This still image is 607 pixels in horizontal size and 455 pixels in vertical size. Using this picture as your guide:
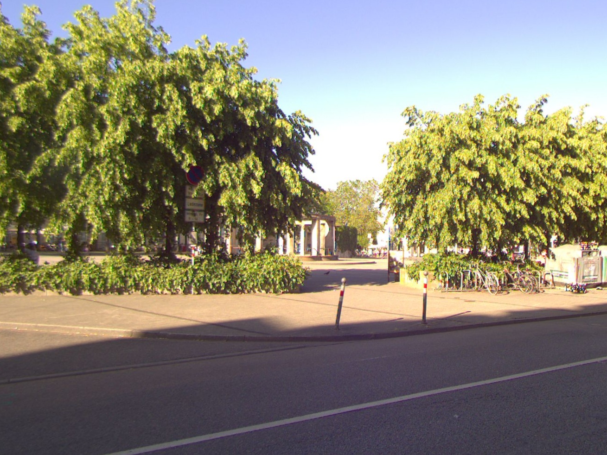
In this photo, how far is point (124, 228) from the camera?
13.5 meters

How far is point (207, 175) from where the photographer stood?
13.5 m

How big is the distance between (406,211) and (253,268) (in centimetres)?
628

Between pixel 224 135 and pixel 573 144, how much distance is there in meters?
13.2

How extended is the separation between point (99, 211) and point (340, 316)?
7.98 m

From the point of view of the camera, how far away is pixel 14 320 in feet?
30.4

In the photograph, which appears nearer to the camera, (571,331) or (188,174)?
(571,331)

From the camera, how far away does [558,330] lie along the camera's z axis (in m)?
8.04

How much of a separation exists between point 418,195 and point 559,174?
582 cm

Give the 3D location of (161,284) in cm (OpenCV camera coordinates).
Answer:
(-406, 159, 1383)

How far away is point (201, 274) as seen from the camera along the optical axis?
546 inches

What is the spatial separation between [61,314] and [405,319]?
702 cm

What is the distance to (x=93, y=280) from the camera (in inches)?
536

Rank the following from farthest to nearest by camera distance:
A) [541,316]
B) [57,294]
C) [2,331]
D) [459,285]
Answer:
[459,285], [57,294], [541,316], [2,331]

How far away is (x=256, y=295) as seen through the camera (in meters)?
13.0

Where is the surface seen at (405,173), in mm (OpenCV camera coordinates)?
(3580, -1824, 15670)

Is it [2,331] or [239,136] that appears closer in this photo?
[2,331]

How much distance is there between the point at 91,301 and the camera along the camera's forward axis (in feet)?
38.3

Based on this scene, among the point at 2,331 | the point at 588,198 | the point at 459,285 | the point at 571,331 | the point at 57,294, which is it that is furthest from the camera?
the point at 588,198

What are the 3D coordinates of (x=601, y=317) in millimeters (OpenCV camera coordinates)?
(6975, 2032, 9869)

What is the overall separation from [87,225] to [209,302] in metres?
4.32

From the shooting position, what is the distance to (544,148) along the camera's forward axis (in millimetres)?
15675

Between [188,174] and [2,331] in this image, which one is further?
[188,174]
